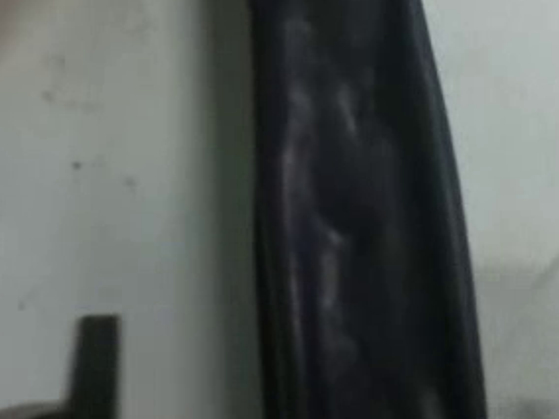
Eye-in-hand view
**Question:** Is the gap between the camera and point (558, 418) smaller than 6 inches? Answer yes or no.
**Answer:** No.

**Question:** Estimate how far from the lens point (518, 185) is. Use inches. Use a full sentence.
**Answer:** In camera coordinates, point (518, 185) has a depth of 9.0 inches.

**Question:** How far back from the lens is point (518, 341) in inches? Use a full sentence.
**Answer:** Point (518, 341) appears at a camera distance of 8.8 inches.

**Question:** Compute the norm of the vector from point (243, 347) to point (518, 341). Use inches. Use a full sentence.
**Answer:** Going straight from point (243, 347) to point (518, 341) covers 2.0 inches.

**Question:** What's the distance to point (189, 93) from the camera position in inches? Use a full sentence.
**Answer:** Looking through the camera, point (189, 93) is about 9.0 inches away.

